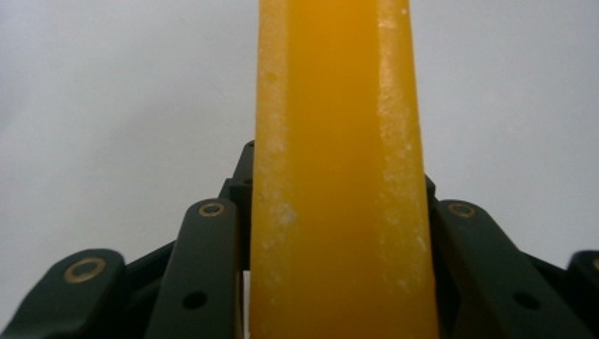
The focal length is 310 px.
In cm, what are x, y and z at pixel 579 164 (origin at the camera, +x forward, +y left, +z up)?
(17.5, -16.1, 0.3)

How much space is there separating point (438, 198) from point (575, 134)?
0.098m

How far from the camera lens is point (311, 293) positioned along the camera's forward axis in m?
0.065

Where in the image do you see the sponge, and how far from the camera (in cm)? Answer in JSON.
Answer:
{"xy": [339, 175], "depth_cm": 7.0}

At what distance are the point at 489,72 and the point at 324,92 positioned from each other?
0.159 meters

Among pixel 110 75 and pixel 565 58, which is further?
pixel 565 58

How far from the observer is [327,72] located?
0.245 ft

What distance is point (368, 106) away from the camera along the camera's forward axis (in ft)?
0.241

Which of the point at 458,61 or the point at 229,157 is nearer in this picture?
the point at 229,157

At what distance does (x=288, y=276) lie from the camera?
0.066 meters

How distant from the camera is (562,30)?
0.643ft

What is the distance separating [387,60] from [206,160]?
0.107m

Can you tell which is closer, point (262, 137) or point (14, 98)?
point (262, 137)

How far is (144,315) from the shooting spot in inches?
2.58

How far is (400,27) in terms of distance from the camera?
0.079 meters

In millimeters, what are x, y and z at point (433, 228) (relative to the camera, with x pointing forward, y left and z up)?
(78, -34, -15)

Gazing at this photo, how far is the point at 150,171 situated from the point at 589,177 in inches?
9.44

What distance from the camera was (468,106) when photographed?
0.176 meters
